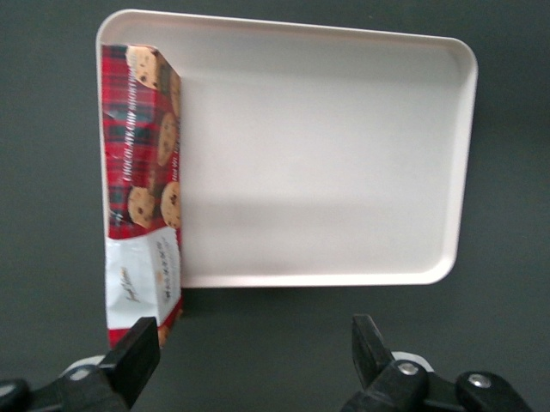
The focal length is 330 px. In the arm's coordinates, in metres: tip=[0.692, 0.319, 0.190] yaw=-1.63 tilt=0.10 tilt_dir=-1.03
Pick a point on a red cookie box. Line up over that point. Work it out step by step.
Red cookie box: pixel (141, 184)
Where the gripper would land: (249, 240)
Gap right in the picture: about -0.078 m
Gap up in the picture: about 0.063 m
Picture right, in the arm's axes = (cos(yaw), sin(yaw)) = (cos(-1.63), sin(-1.63)) = (-0.059, -0.998)
Picture up, in the arm's axes = (-sin(yaw), cos(yaw)) = (0.998, -0.059)
Move = gap right * picture right + gap up * picture up = -0.078 * (-0.059, -0.998) + 0.063 * (0.998, -0.059) = (0.067, 0.074) m
Target = tip + move = (0.692, 0.319) + (0.067, 0.074) = (0.759, 0.393) m
Length of the move = sqrt(0.067^2 + 0.074^2) = 0.100 m
Lined up before moving (within 0.02 m)? 0.100 >= 0.02, so no
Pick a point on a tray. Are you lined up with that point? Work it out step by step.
Tray: pixel (344, 164)
Where the gripper would land: (249, 240)
Gap right in the picture: about 0.101 m
Gap up in the picture: about 0.079 m
Picture right, in the arm's axes = (cos(yaw), sin(yaw)) = (cos(-1.63), sin(-1.63)) = (-0.059, -0.998)
Picture up, in the arm's axes = (-sin(yaw), cos(yaw)) = (0.998, -0.059)
Move = gap right * picture right + gap up * picture up = 0.101 * (-0.059, -0.998) + 0.079 * (0.998, -0.059) = (0.073, -0.105) m
Target = tip + move = (0.692, 0.319) + (0.073, -0.105) = (0.765, 0.214) m
Length of the move = sqrt(0.073^2 + (-0.105)^2) = 0.128 m
Lined up (within 0.02 m)? 0.128 >= 0.02, so no
